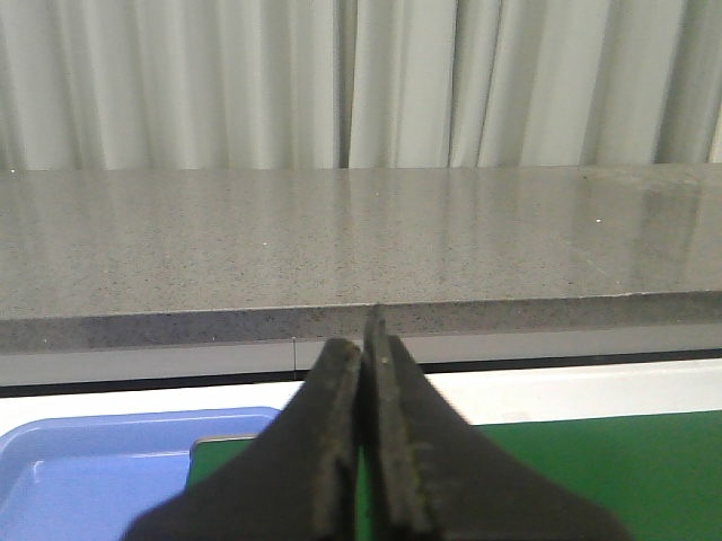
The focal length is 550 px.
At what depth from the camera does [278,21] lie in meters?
1.05

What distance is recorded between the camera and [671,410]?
1.893 feet

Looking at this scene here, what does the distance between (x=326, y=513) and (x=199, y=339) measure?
0.57 meters

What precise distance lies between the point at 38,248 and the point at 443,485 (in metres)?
0.81

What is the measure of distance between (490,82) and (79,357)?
0.91 m

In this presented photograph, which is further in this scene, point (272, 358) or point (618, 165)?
point (618, 165)

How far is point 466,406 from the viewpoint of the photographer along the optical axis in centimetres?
58.7

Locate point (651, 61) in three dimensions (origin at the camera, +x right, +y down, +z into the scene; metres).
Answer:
(0.602, -0.383, 1.160)

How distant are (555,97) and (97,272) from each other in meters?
0.95

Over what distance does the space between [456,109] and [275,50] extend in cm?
38.6

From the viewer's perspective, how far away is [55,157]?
1.13 metres

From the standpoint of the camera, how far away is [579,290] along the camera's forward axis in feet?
2.06

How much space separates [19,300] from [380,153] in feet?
2.51

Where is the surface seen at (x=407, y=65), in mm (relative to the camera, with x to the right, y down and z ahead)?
(91, -357, 1102)

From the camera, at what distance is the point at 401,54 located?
110.0 cm

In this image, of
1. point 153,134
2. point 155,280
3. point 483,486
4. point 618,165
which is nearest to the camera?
point 483,486

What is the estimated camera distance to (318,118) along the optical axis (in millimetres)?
1128

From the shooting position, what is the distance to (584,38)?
3.681ft

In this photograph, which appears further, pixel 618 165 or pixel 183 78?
pixel 618 165

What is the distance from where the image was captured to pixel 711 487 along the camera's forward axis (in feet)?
1.28

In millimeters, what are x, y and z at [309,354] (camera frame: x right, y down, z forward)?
(-59, 123, 624)

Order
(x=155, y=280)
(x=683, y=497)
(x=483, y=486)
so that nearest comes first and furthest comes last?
(x=483, y=486), (x=683, y=497), (x=155, y=280)
